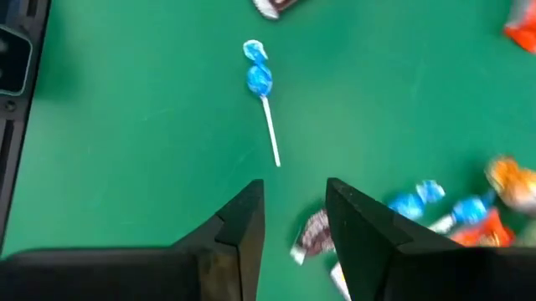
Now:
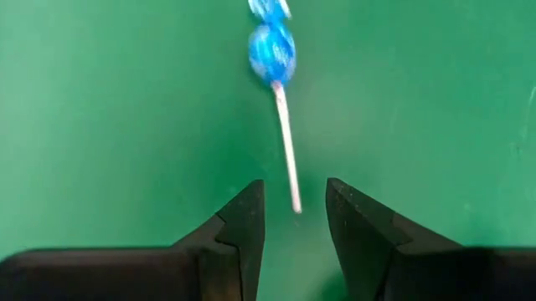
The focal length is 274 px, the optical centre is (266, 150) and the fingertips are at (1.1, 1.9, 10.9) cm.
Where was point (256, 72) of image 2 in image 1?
[252, 91]
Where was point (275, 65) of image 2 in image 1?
[261, 85]
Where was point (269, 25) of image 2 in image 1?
[256, 64]
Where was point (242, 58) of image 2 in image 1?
[242, 82]
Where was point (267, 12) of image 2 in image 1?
[255, 57]
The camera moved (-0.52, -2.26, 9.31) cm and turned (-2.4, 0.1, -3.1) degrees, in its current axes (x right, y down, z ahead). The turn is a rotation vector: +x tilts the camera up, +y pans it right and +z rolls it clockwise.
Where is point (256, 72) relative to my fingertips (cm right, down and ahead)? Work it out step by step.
In image 1: (252, 91)
Lens distortion: small
With the camera's turn undone = (252, 91) rotated by (2.4, -0.1, 3.1) degrees = (255, 78)
Shift in y = 78 − 72 = 6 px, too small to triangulate
Depth ≈ 12.4 cm
Right of the camera = (x − centre x) × depth ÷ focal length = (256 − 266) × 12.4 ÷ 274 = -0.5 cm
Down from the camera = (y − centre y) × depth ÷ focal length = (72 − 150) × 12.4 ÷ 274 = -3.5 cm
Offset = (right, down, depth) − fingertips = (-0.5, -3.5, 12.4) − (1.1, 1.9, 10.9) = (-1.6, -5.4, 1.5) cm
Between the fingers? no
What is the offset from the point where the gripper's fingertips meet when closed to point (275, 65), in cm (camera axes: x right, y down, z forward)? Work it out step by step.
In image 1: (261, 85)
Lens distortion: small
With the camera's turn undone = (261, 85) rotated by (2.4, -0.1, 3.1) degrees = (264, 73)
Shift in x = 264 − 275 = -11 px
Pixels from centre = 264 − 266 = -2 px
Depth = (focal length × move right − pixels from centre × move ahead) ÷ shift = (274 × (-0.52) − (-2) × 9.31) ÷ (-11) = (-142.48 − (-18.62)) ÷ (-11) = -123.86 ÷ (-11) = 11.3 cm
Right of the camera = (x − centre x) × depth ÷ focal length = (275 − 266) × 11.3 ÷ 274 = 0.4 cm
Down from the camera = (y − centre y) × depth ÷ focal length = (65 − 150) × 11.3 ÷ 274 = -3.5 cm
Offset = (right, down, depth) − fingertips = (0.4, -3.5, 11.3) − (1.1, 1.9, 10.9) = (-0.7, -5.4, 0.4) cm
Between the fingers? no
